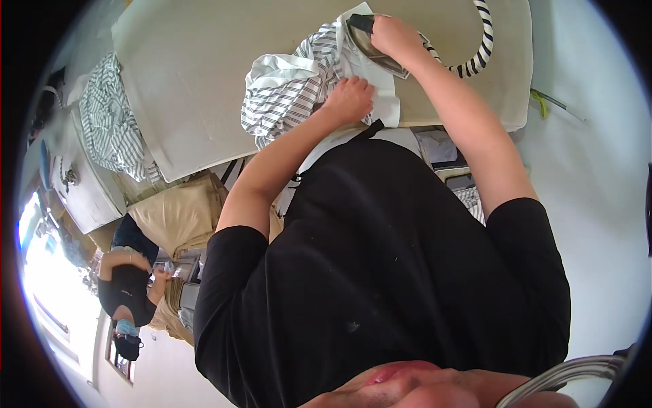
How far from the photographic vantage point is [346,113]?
0.42m

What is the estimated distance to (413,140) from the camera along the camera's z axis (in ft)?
1.83

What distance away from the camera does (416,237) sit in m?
0.19

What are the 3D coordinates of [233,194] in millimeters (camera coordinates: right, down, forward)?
(-189, -26, 328)

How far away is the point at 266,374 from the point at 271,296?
79mm

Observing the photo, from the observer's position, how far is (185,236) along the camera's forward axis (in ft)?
2.42

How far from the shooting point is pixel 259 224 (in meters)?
0.30

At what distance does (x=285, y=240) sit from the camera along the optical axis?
0.24 metres

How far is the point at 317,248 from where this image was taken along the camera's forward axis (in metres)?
0.21

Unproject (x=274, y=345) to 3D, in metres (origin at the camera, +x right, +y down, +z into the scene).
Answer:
(-0.062, 0.124, 0.157)

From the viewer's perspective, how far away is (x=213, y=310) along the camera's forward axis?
18.2 cm

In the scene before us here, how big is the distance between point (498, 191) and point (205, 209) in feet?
3.00

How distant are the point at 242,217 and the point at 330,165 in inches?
6.61

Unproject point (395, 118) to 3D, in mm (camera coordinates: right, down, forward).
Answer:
(144, -248, 526)

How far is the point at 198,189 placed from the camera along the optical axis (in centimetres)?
71.5
